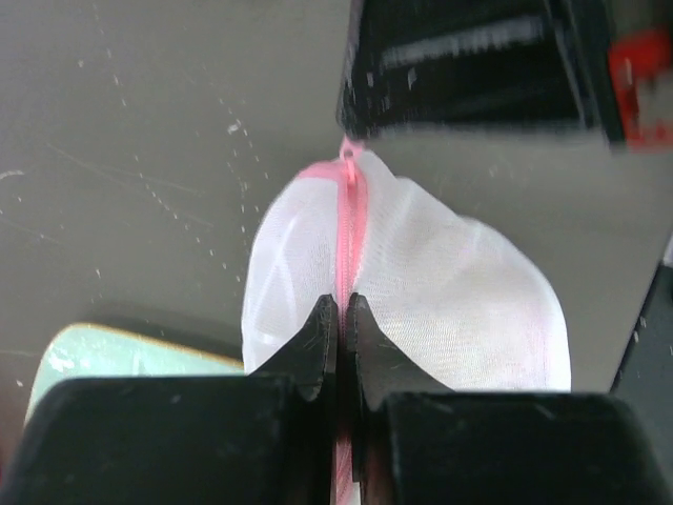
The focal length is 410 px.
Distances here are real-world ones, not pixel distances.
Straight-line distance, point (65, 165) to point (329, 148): 23 centimeters.
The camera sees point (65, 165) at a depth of 35 centimeters.
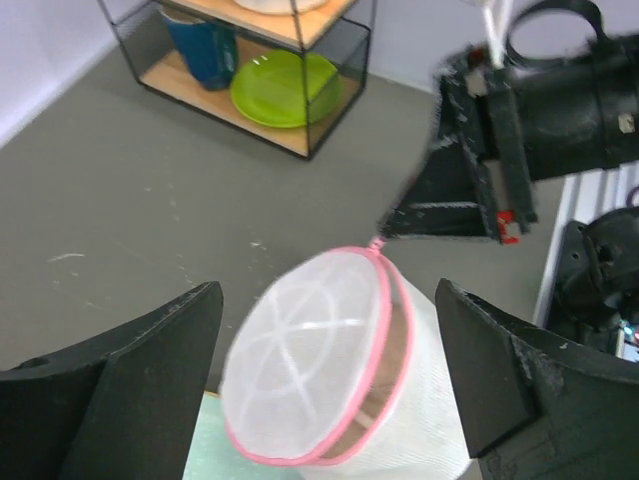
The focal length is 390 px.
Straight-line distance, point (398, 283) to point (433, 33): 46 centimeters.
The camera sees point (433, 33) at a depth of 56 centimeters.
